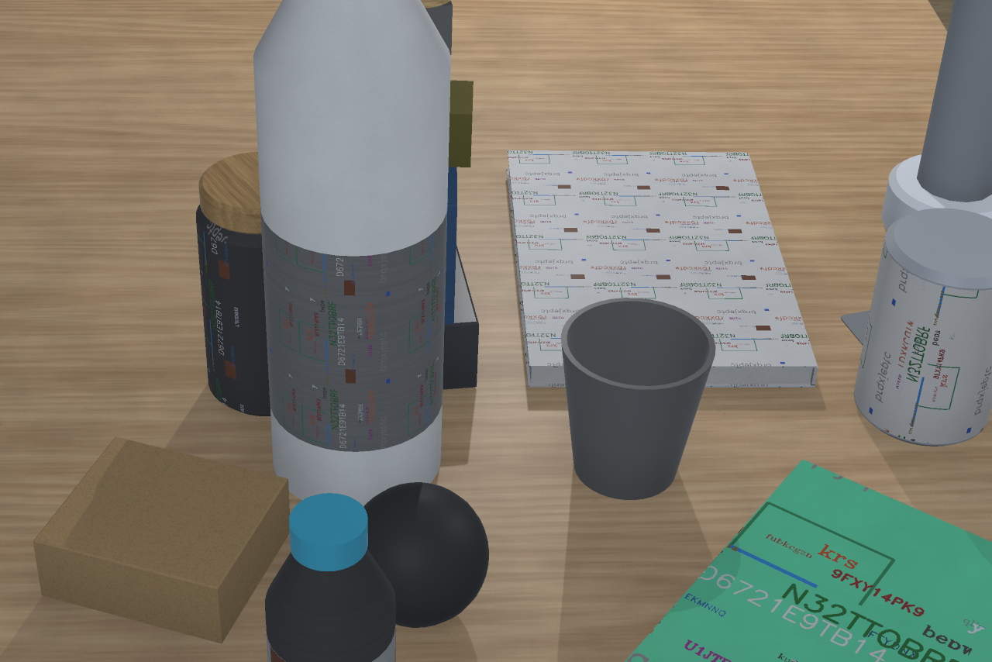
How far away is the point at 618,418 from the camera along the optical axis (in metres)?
0.850

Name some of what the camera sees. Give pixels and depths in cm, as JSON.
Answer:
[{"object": "cup", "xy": [630, 419], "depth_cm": 84.9}, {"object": "ball", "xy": [428, 551], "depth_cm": 77.1}]

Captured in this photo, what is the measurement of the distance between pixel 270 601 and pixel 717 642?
212mm

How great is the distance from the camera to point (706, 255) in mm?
1051

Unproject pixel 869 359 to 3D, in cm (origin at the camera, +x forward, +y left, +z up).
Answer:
(93.1, -20.0, -1.5)

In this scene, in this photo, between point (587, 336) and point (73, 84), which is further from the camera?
point (73, 84)

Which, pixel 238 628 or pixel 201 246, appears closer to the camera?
pixel 238 628

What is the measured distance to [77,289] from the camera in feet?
3.357

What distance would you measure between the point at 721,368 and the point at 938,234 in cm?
14.1

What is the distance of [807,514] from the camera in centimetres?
84.5

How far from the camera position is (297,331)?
2.682 feet

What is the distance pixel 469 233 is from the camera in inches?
42.86

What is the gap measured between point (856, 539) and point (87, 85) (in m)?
0.666

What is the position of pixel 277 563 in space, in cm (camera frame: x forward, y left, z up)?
(84.3, 10.6, -11.3)

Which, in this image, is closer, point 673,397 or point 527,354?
point 673,397

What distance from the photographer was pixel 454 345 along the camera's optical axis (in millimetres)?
940

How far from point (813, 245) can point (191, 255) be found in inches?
15.24

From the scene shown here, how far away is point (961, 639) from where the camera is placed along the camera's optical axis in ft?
2.561
